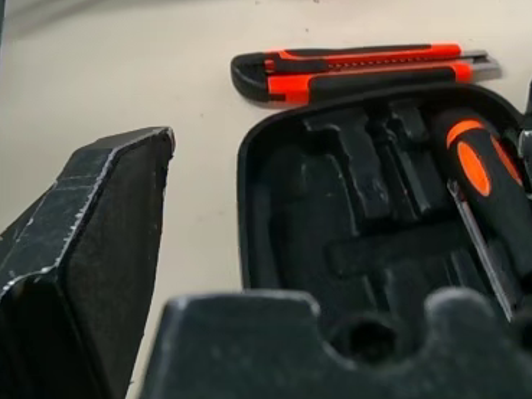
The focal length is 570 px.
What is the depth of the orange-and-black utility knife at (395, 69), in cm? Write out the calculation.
Actual span: about 15.3 cm
Endpoints: (233, 81), (495, 62)
Span in the image = sqrt((495 - 233)^2 + (81 - 62)^2) = 263 px
Distance = focal length * actual span / span in the image = 570 * 15.3 / 263 = 33.2 cm
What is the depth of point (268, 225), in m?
0.247
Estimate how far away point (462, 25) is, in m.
0.368
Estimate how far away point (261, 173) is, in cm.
27.0
